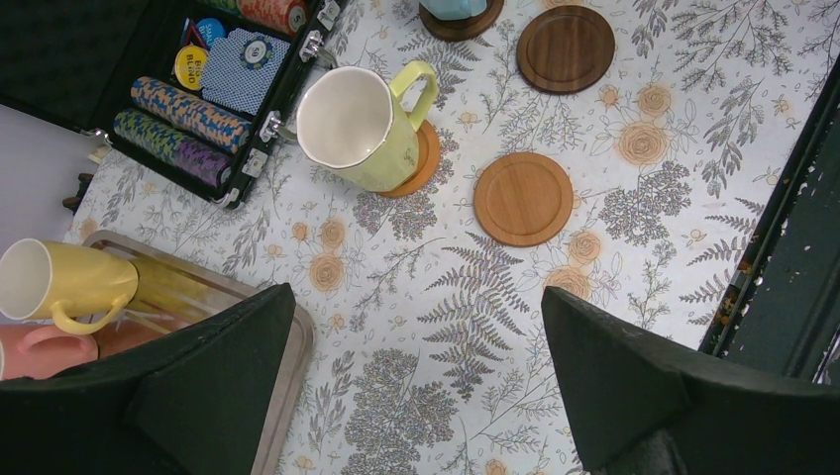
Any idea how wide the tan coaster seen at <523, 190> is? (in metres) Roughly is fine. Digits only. 0.09
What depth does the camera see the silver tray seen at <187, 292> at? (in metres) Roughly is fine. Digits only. 0.49
